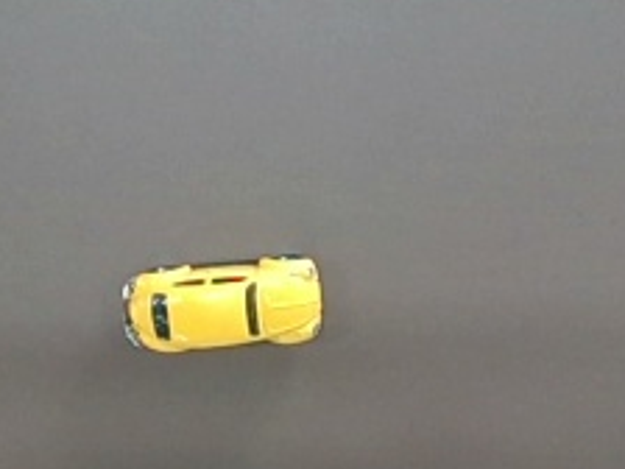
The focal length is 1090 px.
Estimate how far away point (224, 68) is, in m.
0.59
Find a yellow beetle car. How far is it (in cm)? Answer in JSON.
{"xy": [207, 305], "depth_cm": 58.1}
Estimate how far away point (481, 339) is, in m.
0.62
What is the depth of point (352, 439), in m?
0.63
